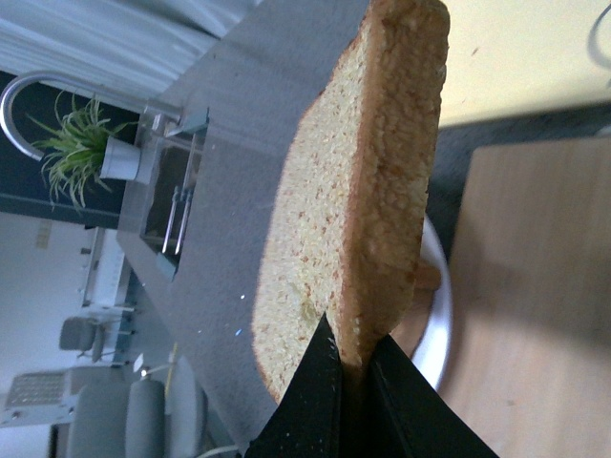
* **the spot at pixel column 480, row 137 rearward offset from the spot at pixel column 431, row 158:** 15.5 centimeters
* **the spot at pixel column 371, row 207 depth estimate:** 7.7 centimeters
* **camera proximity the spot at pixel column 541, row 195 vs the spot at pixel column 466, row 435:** The spot at pixel column 466, row 435
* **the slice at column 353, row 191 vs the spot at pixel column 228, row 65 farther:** The spot at pixel column 228, row 65
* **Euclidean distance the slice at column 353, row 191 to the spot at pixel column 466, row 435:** 4.8 centimeters
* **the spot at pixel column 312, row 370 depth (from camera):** 7.4 centimeters
